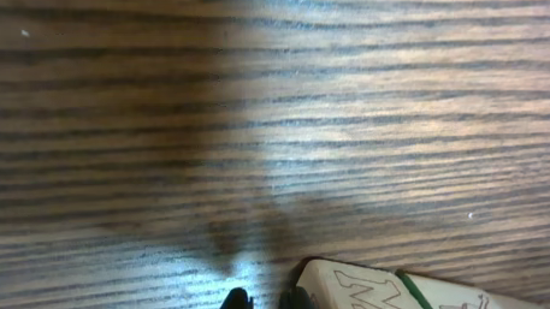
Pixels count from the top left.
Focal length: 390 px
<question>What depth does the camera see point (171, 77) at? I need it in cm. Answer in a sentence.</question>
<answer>Looking through the camera, point (171, 77) is about 8.0 cm away.</answer>
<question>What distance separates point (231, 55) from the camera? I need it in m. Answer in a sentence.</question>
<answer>From where the picture was taken, point (231, 55) is about 0.081 m away.</answer>
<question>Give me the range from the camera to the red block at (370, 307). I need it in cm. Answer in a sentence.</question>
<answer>From the viewpoint of this photo, the red block at (370, 307) is 9.4 cm away.</answer>
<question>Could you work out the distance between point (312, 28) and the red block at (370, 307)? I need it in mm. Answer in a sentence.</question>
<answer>The real-world distance between point (312, 28) and the red block at (370, 307) is approximately 66 mm.</answer>
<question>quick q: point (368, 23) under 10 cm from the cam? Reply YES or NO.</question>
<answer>YES</answer>
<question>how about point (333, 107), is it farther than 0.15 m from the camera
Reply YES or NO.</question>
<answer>NO</answer>
